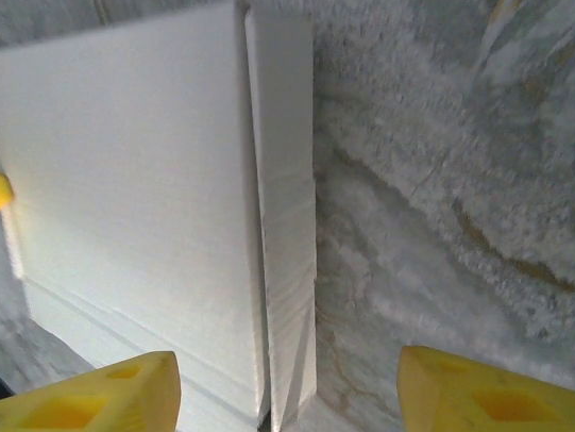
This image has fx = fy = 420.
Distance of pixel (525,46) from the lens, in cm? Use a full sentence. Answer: In camera coordinates, pixel (525,46) has a depth of 10.1cm.
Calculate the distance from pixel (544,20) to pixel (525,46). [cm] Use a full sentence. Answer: From pixel (544,20) to pixel (525,46) it is 0.6cm.
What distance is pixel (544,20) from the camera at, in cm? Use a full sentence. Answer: Looking through the camera, pixel (544,20) is about 9.8cm away.
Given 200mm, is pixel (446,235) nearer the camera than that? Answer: yes
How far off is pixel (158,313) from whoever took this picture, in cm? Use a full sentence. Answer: The z-distance from the camera to pixel (158,313) is 16.0cm.
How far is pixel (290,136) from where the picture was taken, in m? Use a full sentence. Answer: In camera coordinates, pixel (290,136) has a depth of 0.120m.
